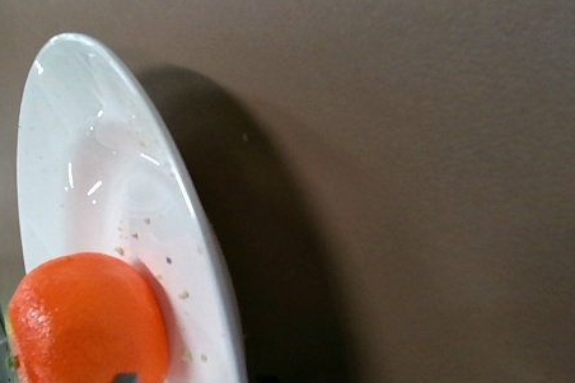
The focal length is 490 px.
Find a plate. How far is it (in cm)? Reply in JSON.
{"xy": [103, 178], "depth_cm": 22.8}
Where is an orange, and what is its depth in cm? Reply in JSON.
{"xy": [87, 323], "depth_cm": 18.7}
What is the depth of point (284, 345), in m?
0.150
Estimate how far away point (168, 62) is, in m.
0.179
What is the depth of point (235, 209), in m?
0.159
